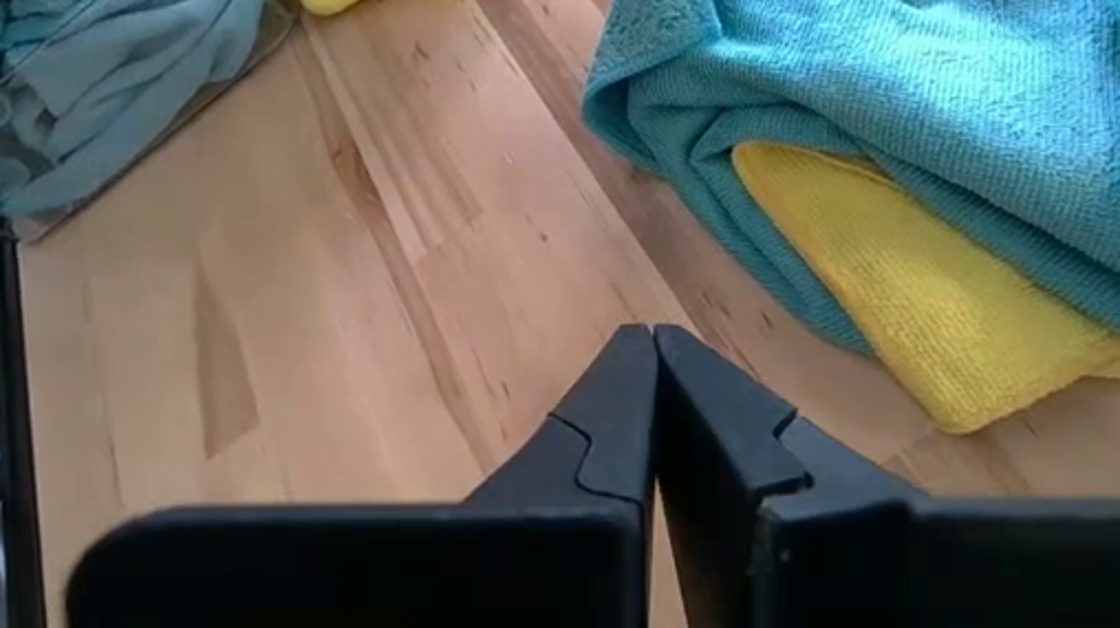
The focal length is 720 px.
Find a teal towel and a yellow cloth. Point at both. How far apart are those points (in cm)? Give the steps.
Teal towel: at (986, 42), depth: about 21.6 cm
Yellow cloth: at (982, 342), depth: about 19.8 cm
Gap in the image plane: about 8.9 cm
Depth gap = 21.6 - 19.8 = 1.8 cm
Distance = sqrt(gap in the image plane^2 + depth gap^2) = sqrt(8.9^2 + 1.8^2) = 9.1 cm
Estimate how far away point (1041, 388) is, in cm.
19.5
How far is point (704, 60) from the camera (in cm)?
23.2
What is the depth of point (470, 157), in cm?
32.1
